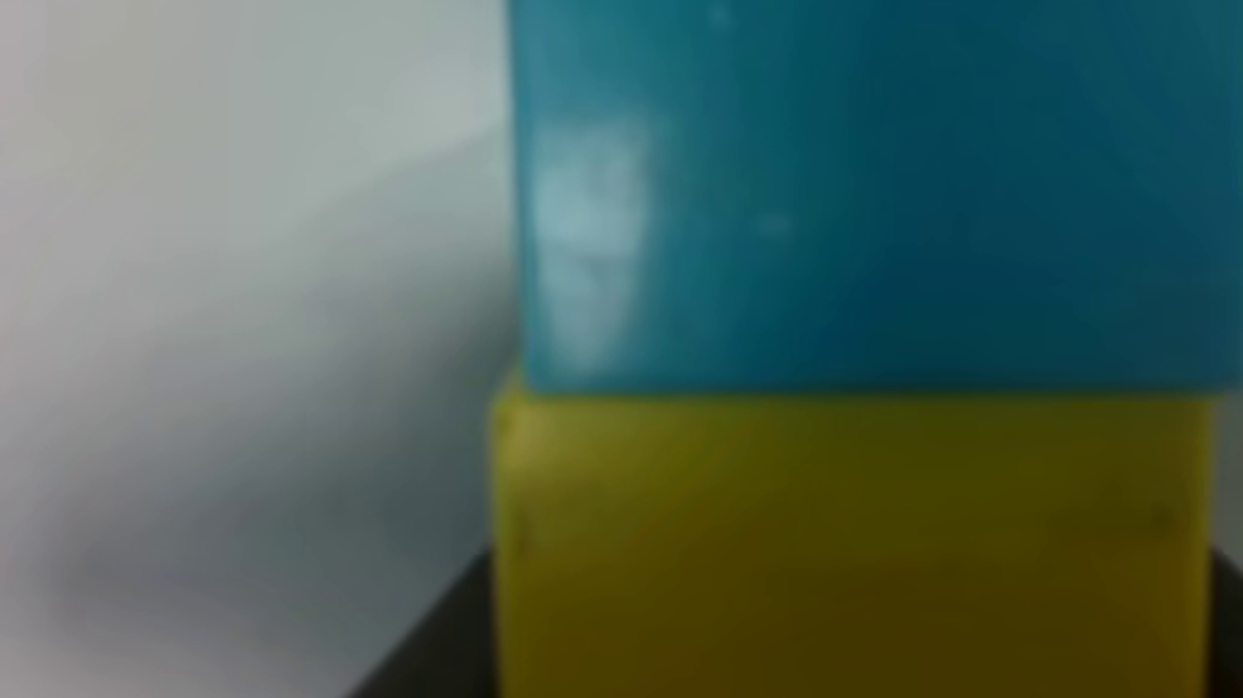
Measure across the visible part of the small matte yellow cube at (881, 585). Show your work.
Physical size ≈ 4.4 cm
Opposite edges: (496, 585), (1205, 585)
Size in the image = 1205 - 496 = 709 px
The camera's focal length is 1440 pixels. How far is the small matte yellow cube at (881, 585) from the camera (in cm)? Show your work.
Distance = focal length · physical size / size in the image = 1440 · 4.4 / 709 = 8.9 cm
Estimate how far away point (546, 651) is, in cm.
9.0
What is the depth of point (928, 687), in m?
0.090
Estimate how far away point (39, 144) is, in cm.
12.0
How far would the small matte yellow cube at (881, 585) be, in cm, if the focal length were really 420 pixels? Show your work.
Distance = focal length · physical size / size in the image = 420 · 4.4 / 709 = 2.6 cm
